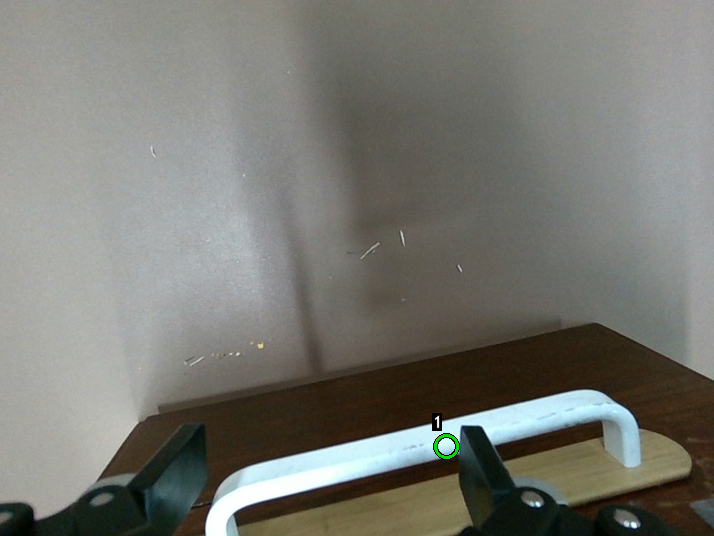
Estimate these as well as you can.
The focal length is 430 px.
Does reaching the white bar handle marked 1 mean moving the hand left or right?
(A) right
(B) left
A
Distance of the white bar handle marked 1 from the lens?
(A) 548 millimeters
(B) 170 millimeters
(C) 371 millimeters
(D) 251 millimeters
B
